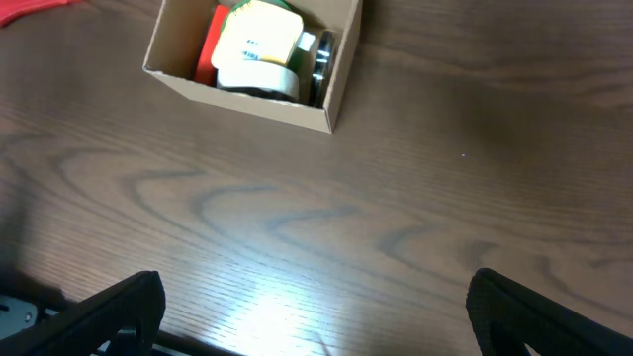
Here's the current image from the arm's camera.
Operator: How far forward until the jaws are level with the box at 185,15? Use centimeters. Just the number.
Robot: 31.8
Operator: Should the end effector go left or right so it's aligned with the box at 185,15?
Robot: left
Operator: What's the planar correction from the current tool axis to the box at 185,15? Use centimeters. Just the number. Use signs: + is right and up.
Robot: (-14.2, 8.7)
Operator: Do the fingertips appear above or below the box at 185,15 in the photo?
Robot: below
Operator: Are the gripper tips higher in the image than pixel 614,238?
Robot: no
